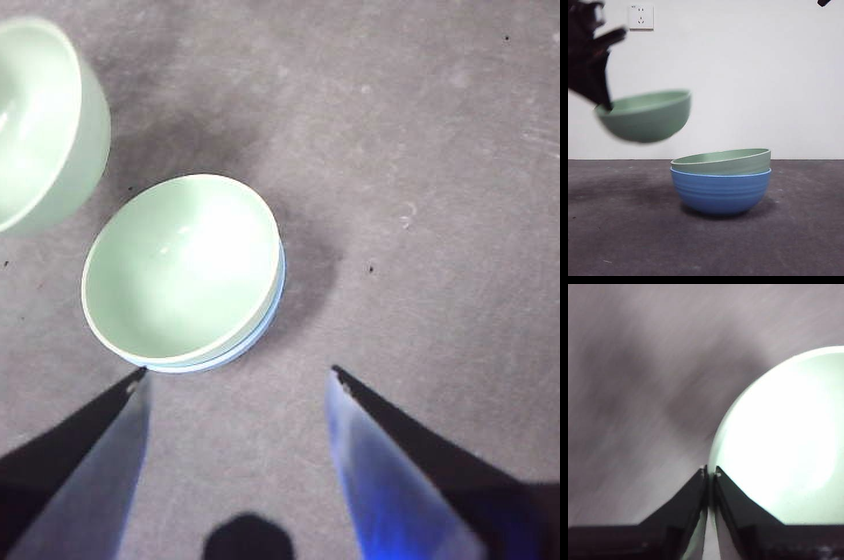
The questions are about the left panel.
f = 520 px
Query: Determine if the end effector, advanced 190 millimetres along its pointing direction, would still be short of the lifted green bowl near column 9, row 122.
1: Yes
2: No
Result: 1
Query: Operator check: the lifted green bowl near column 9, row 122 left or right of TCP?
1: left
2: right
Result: 1
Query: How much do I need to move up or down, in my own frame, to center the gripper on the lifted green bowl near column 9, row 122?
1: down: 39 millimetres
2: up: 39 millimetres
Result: 2
